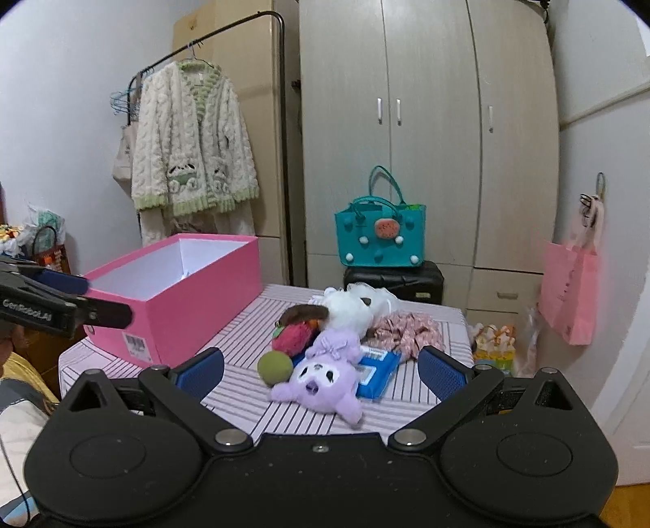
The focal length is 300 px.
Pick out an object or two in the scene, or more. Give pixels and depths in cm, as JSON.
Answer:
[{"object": "teal bag", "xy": [380, 235], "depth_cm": 97.4}, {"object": "white plush", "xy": [353, 305], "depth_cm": 39.9}, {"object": "cardigan", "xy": [190, 154], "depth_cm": 99.8}, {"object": "green ball", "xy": [275, 366], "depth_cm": 32.1}, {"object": "black suitcase", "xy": [392, 280], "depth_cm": 99.1}, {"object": "red strawberry plush", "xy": [293, 339], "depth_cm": 35.0}]

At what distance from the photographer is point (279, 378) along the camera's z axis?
0.316 metres

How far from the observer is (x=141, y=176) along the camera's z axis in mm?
879

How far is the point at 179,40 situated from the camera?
4.138 ft

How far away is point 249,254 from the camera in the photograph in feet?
1.696

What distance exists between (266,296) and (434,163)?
32.78 inches

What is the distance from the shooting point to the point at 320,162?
1.132 metres

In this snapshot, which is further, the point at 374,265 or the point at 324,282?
the point at 324,282

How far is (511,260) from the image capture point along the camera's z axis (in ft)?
3.405

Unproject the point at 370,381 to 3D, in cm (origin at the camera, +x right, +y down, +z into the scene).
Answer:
(5.5, 10.8, 31.5)

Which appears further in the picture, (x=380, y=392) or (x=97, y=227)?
(x=97, y=227)

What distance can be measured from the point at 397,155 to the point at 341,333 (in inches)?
36.18

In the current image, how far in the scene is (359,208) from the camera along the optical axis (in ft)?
3.551

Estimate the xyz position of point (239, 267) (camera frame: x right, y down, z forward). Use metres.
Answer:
(-0.132, -0.025, 0.489)

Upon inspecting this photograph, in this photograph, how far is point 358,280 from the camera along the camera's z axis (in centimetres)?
102.9

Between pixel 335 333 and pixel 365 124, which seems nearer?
pixel 335 333

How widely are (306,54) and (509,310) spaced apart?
135.9 centimetres

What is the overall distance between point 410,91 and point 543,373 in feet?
3.807
